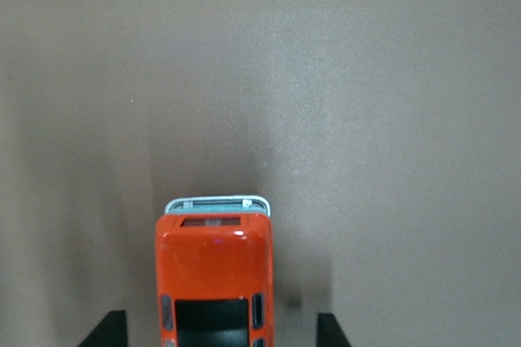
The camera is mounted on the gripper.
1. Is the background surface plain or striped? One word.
Plain
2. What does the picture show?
An orange toy vehicle with dark windows sits on a greyish surface, with two dark gripper tips at the bottom edge.
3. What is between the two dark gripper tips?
An orange toy vehicle is between the gripper tips.
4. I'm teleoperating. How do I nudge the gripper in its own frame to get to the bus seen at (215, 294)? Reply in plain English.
Along the gripper's own axes, the bus seen at (215, 294) is offset from the fingertips by 0.001 meters left, 0.030 meters up and 0.038 meters back.
